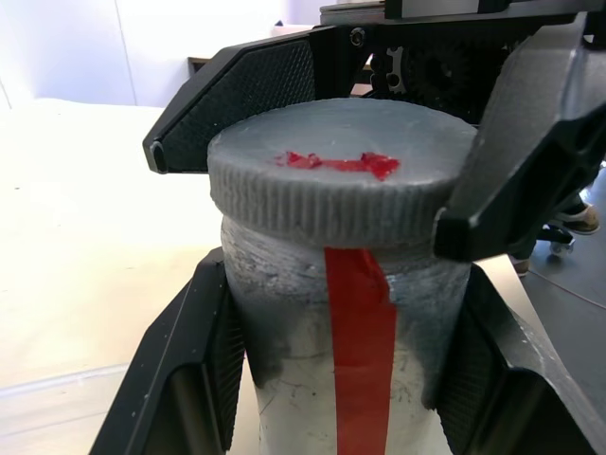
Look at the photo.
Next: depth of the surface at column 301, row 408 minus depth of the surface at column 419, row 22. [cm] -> -2.3 centimetres.
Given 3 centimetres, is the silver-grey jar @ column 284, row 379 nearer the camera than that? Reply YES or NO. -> NO.
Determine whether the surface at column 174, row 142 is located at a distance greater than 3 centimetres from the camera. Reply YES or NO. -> YES.
